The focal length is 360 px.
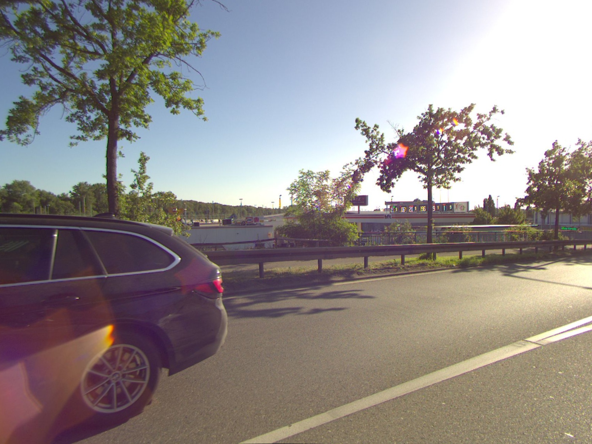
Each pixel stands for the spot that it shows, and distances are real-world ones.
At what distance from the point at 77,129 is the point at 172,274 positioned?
624cm

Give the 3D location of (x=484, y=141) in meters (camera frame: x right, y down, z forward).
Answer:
(7.58, -3.10, 14.96)

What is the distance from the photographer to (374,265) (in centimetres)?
1118

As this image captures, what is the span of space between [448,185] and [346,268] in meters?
7.76

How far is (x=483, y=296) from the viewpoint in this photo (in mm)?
7972

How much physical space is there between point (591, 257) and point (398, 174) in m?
11.2

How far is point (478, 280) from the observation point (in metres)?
10.2

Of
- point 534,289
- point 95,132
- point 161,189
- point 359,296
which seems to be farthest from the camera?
point 161,189

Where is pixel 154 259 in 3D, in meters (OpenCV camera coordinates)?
(-1.30, 0.33, 3.28)

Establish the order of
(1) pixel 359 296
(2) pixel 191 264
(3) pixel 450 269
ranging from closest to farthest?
(2) pixel 191 264 < (1) pixel 359 296 < (3) pixel 450 269

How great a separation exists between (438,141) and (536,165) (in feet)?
44.3

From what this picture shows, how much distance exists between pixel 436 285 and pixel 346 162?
6966mm

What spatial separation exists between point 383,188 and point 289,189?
4.56 m

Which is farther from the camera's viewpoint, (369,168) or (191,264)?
(369,168)

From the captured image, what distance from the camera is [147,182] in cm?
1227

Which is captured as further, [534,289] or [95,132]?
[534,289]

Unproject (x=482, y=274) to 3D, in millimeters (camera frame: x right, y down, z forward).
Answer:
(5766, 1565, 11488)

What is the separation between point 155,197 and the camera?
12.3 meters

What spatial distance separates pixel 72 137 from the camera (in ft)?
25.5

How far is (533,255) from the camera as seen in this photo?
18.0 meters

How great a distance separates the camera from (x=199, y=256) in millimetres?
3171

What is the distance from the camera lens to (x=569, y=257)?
18444 millimetres

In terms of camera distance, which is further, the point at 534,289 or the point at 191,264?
the point at 534,289
